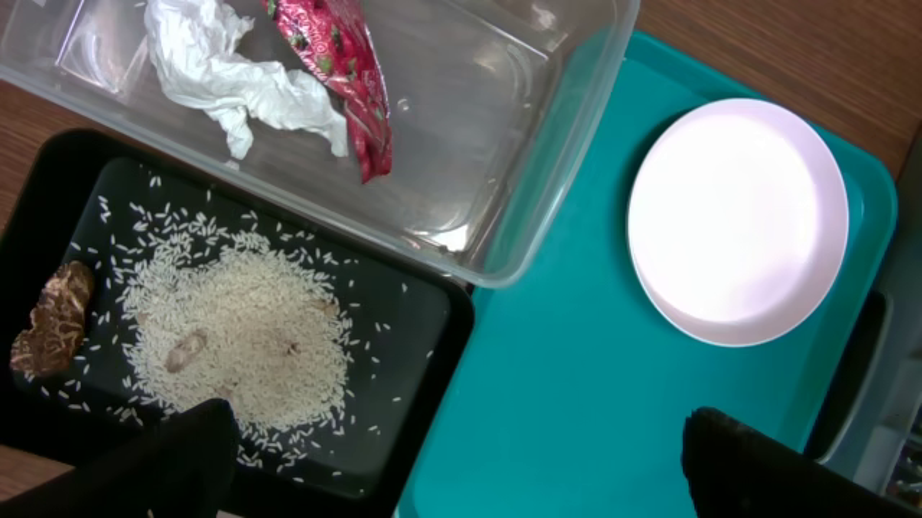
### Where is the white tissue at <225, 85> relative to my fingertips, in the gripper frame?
Left by 13.9 centimetres, then up by 4.5 centimetres, then forward by 21.6 centimetres

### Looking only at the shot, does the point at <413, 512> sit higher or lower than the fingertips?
Lower

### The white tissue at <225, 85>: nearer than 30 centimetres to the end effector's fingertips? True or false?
True

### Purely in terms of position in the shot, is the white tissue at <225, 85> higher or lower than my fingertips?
Higher

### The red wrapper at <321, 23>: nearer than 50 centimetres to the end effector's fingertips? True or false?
True

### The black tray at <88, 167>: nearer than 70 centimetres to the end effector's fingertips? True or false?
True

